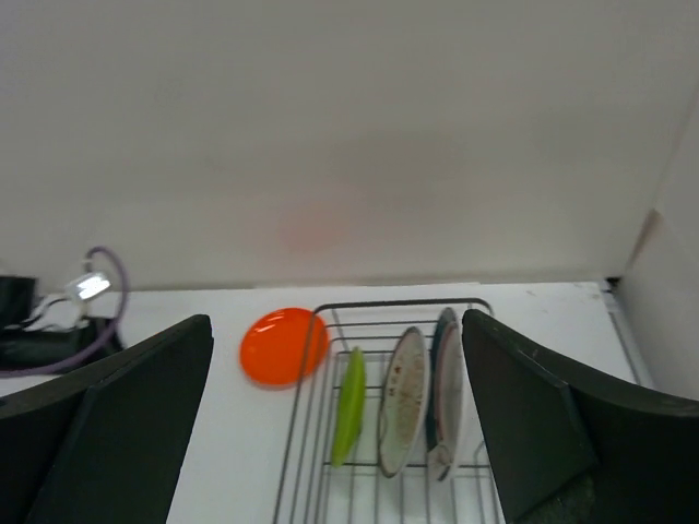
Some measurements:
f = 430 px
Prompt: Camera distance of the point at <268, 438> in cm? Reply in plain English.
Response: The camera sees the point at <268, 438> at a depth of 60.7 cm.

Prompt: Of the point at <676, 49> and the point at <121, 392>, which lies nearer to the camera? Reply in plain English.
Response: Between the point at <676, 49> and the point at <121, 392>, the one more in the foreground is the point at <121, 392>.

Prompt: Please compute the straight-line distance between the point at <536, 138> and the point at <116, 195>. Measure in cm. Reply in plain English.
Response: The Euclidean distance from the point at <536, 138> to the point at <116, 195> measures 65.2 cm.

Prompt: The point at <116, 195> is it farther from camera than the point at <674, 91>? (Y/N)
Response: Y

Prompt: What distance separates the point at <536, 138> from the camera in cm? Reply in plain English.
Response: Measured from the camera, the point at <536, 138> is 55.9 cm away.

Prompt: Straight-line distance, the point at <674, 91> to the point at <676, 49> in cm? Reply in plain English.
Response: The real-world distance between the point at <674, 91> and the point at <676, 49> is approximately 5.0 cm.

